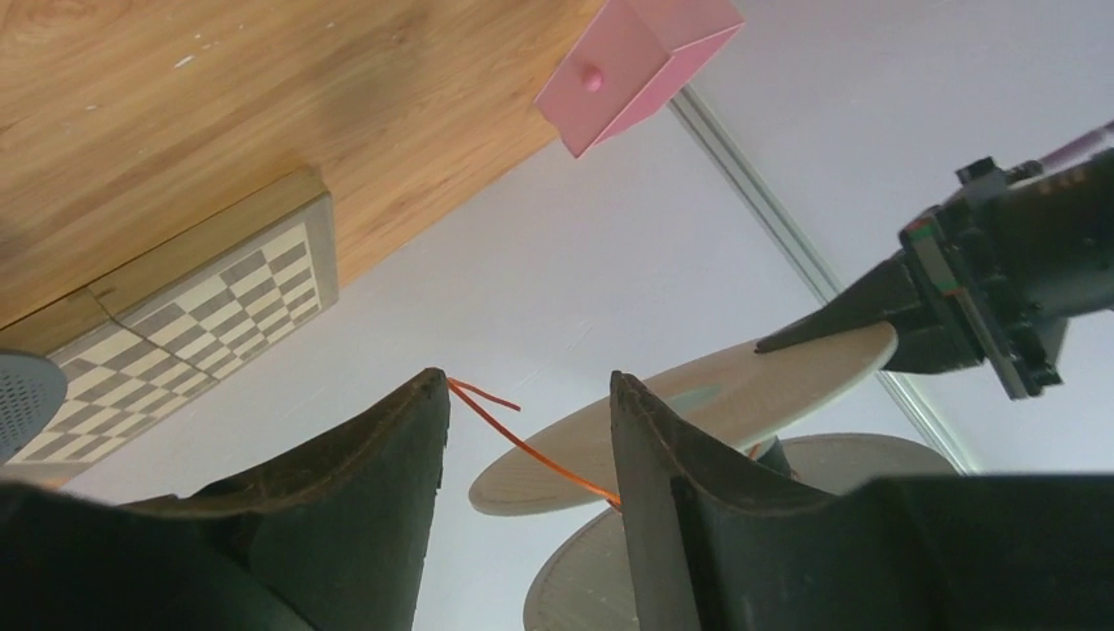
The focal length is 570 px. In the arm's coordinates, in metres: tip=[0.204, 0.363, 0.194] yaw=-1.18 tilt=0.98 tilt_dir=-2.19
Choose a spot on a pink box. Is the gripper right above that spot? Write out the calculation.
Pink box: at (652, 40)
Spot straight below the gripper: above the image
Error right in the image: about 0.203 m
Error up in the image: about -0.341 m
Image right, in the arm's axes = (cos(yaw), sin(yaw)) = (cos(-1.18), sin(-1.18)) = (0.381, -0.925)
Image up, in the arm's axes = (-sin(yaw), cos(yaw)) = (0.925, 0.381)
Move = error right * image right + error up * image up = 0.203 * (0.381, -0.925) + (-0.341) * (0.925, 0.381) = (-0.238, -0.318) m
Goal = tip + move = (0.204, 0.363) + (-0.238, -0.318) = (-0.034, 0.045) m
Length of the move = sqrt((-0.238)^2 + (-0.318)^2) = 0.397 m
Lined up (within 0.02 m)? 0.397 >= 0.02, so no
